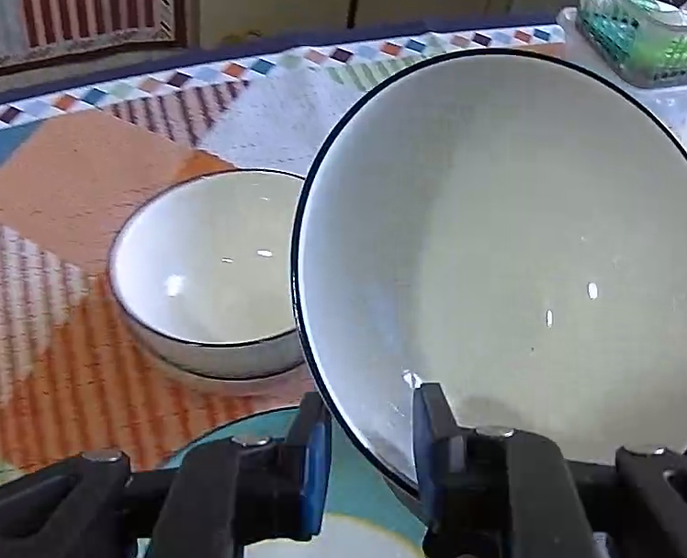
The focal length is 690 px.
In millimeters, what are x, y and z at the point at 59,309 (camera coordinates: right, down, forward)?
(-165, 19, 376)

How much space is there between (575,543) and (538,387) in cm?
10.2

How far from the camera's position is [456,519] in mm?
102

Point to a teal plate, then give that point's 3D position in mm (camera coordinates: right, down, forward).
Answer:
(358, 523), at (6, 110, 296)

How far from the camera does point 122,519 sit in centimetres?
8.7

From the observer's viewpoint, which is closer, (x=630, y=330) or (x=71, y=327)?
(x=630, y=330)

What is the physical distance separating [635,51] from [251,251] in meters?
0.321

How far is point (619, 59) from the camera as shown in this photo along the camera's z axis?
1.555ft

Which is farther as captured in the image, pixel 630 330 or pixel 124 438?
pixel 124 438

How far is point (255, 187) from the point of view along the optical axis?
1.191ft

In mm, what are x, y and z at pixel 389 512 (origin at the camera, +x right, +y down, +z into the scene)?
(20, 106, 299)

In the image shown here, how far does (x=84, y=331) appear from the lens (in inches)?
14.53

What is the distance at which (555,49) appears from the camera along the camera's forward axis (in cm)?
58.5

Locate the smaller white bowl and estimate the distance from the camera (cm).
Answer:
(211, 277), 35.6 cm

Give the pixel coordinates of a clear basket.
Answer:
[651,32]

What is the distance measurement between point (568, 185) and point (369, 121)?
2.17 inches

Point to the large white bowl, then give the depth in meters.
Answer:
[519, 267], 0.172 meters

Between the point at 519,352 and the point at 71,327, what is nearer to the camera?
the point at 519,352

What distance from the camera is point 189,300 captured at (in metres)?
0.347

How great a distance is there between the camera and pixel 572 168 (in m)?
0.169
